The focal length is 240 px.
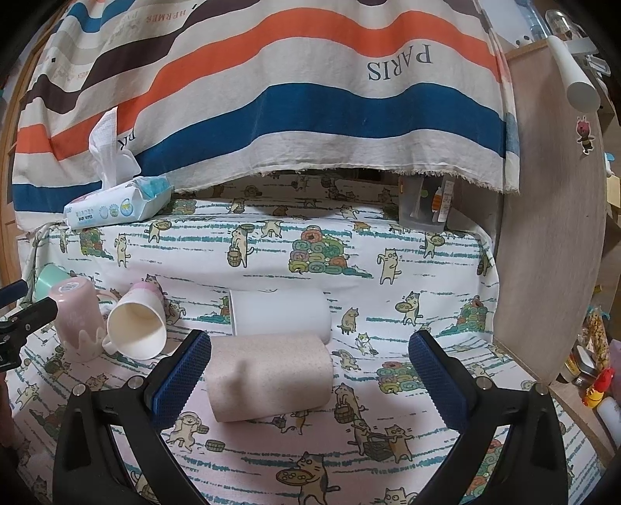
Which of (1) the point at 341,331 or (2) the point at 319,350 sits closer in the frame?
(2) the point at 319,350

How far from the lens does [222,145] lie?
1.012ft

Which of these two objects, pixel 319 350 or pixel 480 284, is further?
pixel 480 284

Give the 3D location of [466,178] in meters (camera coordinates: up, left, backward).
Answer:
(0.101, -0.188, -0.230)

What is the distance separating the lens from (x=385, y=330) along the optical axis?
339mm

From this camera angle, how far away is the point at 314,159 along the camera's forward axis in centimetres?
26.1

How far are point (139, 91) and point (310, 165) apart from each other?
14.96 inches

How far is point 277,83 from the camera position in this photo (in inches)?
8.76

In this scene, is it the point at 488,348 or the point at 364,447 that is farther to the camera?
the point at 488,348

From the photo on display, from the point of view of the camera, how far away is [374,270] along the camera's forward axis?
0.310 metres

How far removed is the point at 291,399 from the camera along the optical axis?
0.172 meters

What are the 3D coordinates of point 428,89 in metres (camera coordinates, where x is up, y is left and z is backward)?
(0.208, -0.142, -0.205)

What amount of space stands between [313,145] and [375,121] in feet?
0.382

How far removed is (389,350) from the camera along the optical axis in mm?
323

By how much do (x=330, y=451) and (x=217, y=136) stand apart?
0.404 m

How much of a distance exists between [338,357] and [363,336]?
0.079 m

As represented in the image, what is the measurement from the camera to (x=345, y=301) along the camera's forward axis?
1.076ft

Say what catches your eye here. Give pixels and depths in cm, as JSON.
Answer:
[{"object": "beige speckled cup", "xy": [268, 379], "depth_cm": 16.3}, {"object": "white cup", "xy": [280, 312], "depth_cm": 24.9}]
